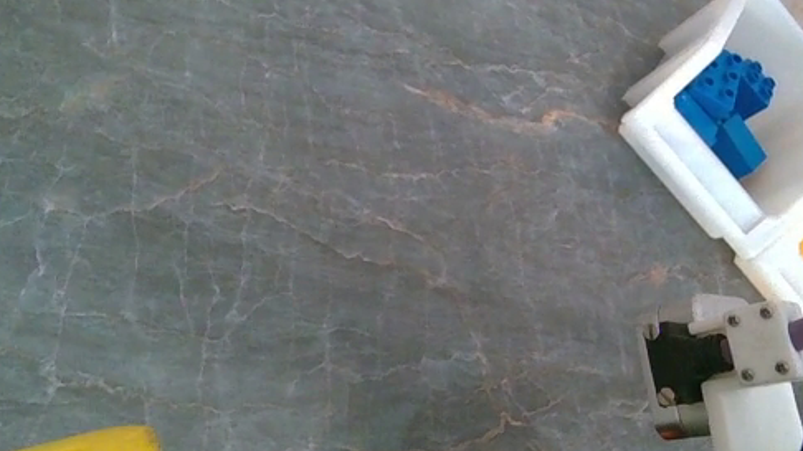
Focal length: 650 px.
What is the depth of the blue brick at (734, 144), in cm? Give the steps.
Real size: about 3.8 cm
Edges: (720, 123), (751, 170)
Size in pixels = sqrt((751 - 720)^2 + (170 - 123)^2) = 56 px
Depth = focal length * real size / size in pixels = 650 * 3.8 / 56 = 44.1 cm
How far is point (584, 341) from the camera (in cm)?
33.2
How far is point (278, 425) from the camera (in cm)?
22.8
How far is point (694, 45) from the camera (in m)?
0.394
